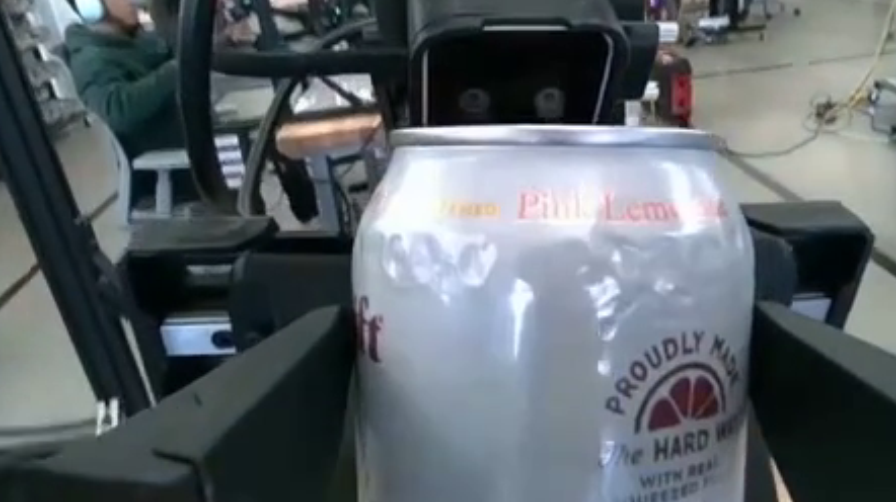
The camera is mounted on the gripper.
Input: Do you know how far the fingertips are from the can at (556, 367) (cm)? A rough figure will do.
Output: approximately 3 cm
